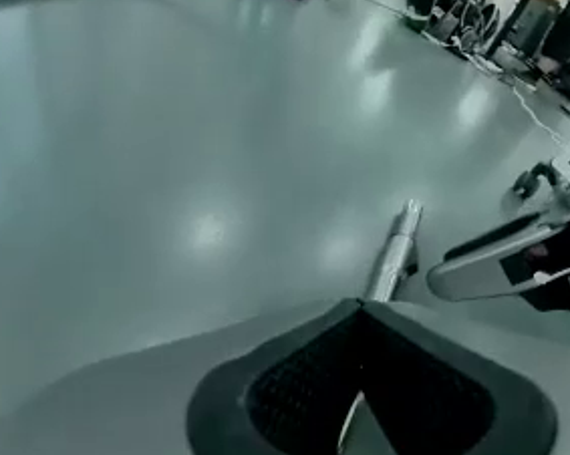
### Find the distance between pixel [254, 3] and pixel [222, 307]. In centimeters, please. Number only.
109.2

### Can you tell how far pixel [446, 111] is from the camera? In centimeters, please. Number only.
85.0

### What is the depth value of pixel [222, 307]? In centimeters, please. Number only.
33.7

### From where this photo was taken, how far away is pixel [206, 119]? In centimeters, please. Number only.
50.2

